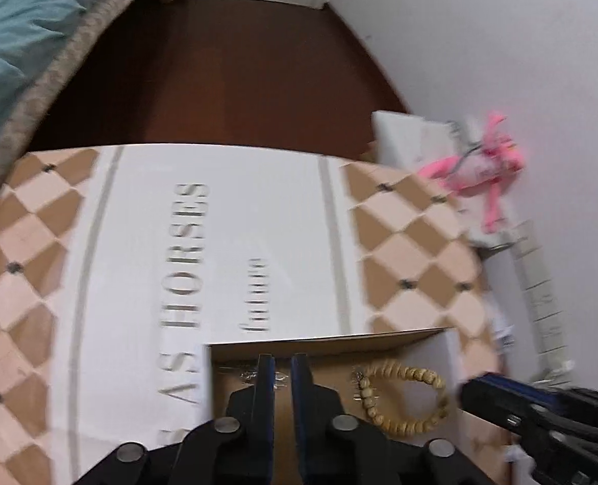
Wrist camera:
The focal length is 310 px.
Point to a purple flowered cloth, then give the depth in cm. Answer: not found
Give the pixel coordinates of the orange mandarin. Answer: not in frame
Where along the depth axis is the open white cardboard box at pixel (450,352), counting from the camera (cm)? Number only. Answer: 20.2
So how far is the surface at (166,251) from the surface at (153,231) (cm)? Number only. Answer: 2.4
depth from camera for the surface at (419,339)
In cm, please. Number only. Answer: 23.1
